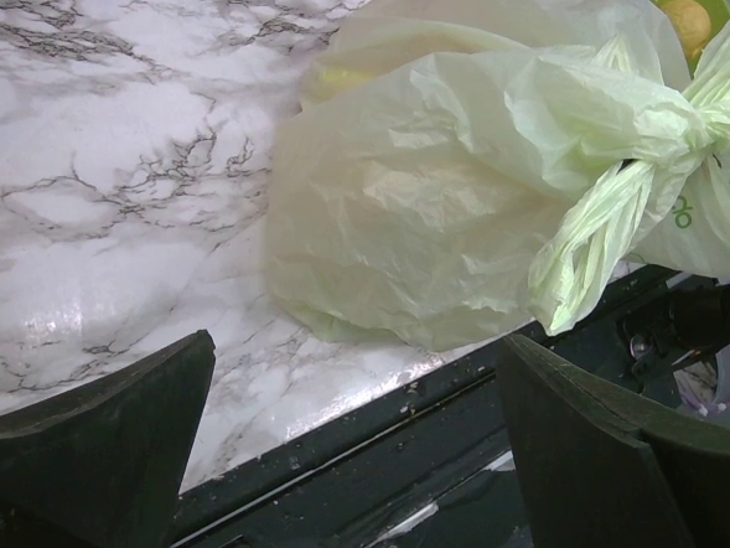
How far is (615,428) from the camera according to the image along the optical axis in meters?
0.08

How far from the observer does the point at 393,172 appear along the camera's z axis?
0.809ft

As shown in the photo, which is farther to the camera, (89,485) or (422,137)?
(422,137)

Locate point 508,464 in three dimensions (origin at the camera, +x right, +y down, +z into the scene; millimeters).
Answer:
(123, 163, 406)

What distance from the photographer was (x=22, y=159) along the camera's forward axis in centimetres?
30.2

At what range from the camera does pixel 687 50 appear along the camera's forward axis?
0.57m

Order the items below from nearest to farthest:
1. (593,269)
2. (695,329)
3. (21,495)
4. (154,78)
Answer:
(21,495) < (593,269) < (154,78) < (695,329)

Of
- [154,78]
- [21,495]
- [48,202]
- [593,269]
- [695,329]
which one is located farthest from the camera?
[695,329]

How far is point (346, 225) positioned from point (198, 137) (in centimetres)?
15.6

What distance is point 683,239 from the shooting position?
27.7cm

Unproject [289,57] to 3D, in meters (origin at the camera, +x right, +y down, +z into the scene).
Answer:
(-0.061, -0.176, 0.398)

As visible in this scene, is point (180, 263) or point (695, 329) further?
point (695, 329)

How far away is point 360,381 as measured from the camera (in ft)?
1.20

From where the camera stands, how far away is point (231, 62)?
0.38 m

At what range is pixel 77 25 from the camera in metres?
0.33

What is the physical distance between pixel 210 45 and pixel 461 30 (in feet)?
0.69

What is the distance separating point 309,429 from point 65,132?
0.25 metres

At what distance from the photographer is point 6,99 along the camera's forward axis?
0.30 metres

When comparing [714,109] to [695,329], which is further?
[695,329]

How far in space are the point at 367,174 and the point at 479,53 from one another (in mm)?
77

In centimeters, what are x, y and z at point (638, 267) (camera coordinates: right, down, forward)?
(31.2, -0.8, 54.2)

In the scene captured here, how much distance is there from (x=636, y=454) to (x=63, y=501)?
0.09 m

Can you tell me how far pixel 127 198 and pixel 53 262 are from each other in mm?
59
